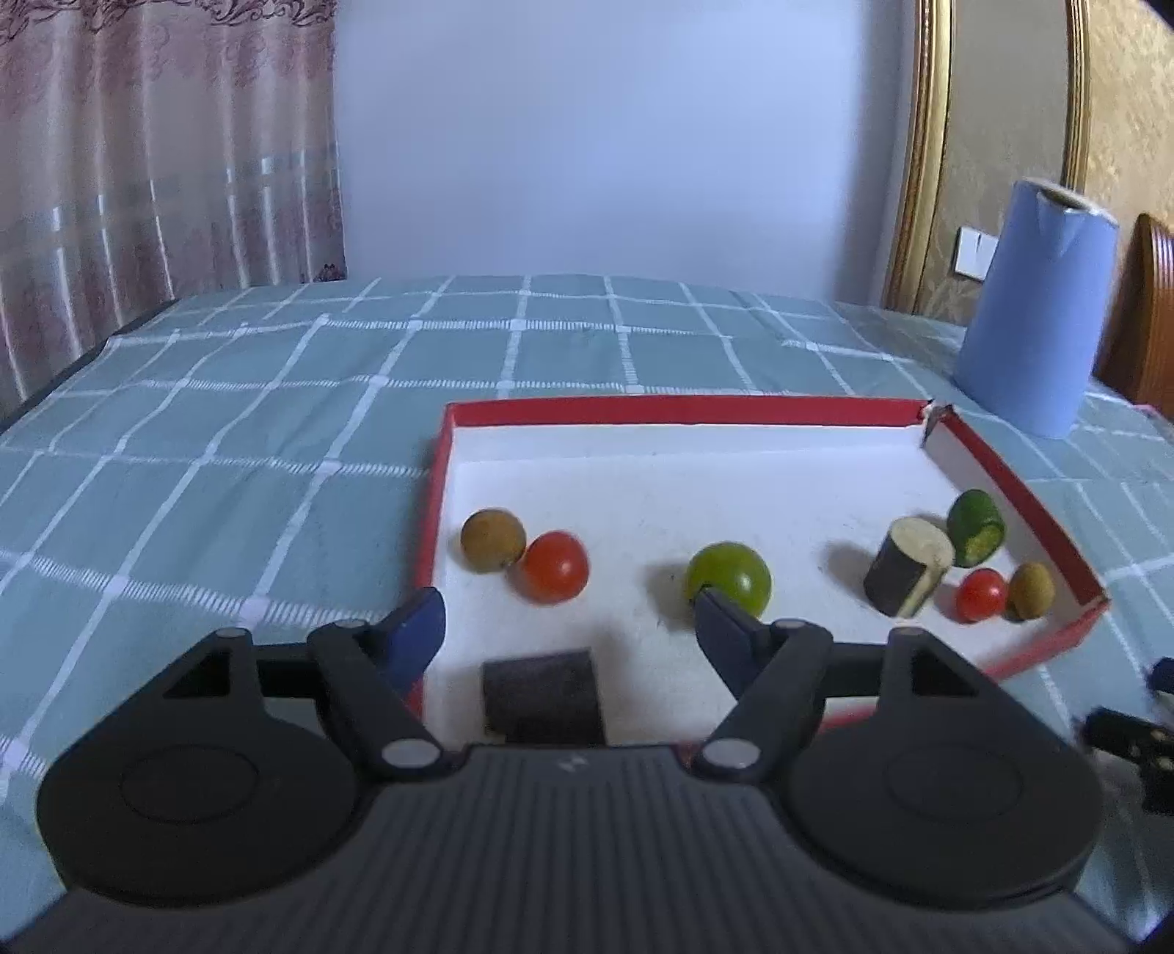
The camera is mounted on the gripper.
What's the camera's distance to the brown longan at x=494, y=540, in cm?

~20.9 centimeters

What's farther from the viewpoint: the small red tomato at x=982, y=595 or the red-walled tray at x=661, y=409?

the red-walled tray

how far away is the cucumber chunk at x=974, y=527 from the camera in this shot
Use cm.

~22.0 centimeters

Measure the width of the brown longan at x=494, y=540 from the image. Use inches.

~1.0 inches

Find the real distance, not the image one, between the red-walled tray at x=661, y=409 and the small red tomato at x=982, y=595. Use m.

~0.190 meters

